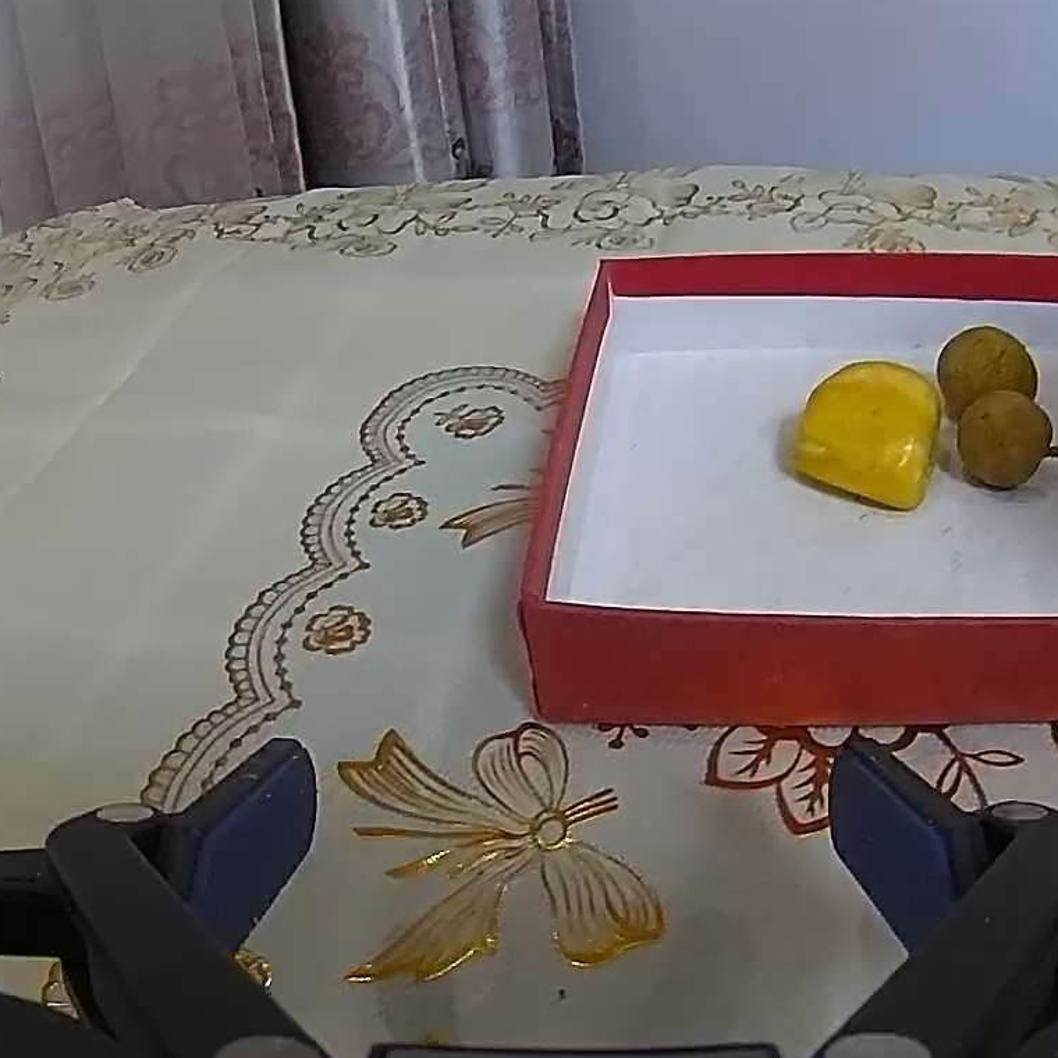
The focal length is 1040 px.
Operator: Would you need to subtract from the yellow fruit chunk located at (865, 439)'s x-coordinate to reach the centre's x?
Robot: yes
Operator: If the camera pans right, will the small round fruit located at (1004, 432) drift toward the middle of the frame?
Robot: yes
